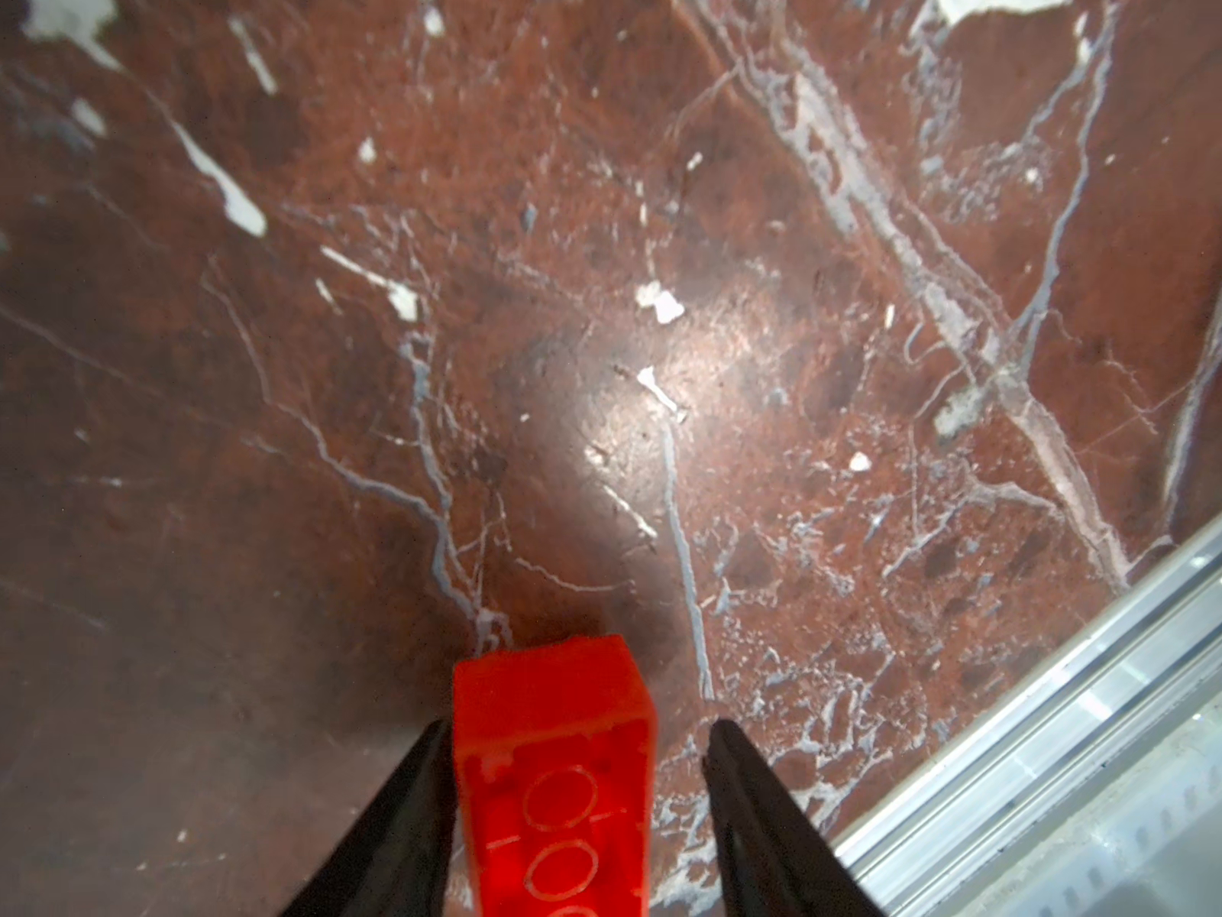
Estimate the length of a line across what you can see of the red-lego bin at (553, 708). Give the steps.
Real span ≈ 3.2 cm
Opposite edges: (456, 776), (651, 776)
Span in the image = 651 − 456 = 195 px
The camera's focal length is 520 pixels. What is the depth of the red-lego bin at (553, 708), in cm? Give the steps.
Depth = focal length × real span ÷ span in the image = 520 × 3.2 ÷ 195 = 8.5 cm
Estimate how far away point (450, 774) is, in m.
0.085
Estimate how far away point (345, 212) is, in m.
0.072
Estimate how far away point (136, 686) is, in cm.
8.4
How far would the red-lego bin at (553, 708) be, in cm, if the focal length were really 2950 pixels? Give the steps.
Depth = focal length × real span ÷ span in the image = 2950 × 3.2 ÷ 195 = 48.4 cm
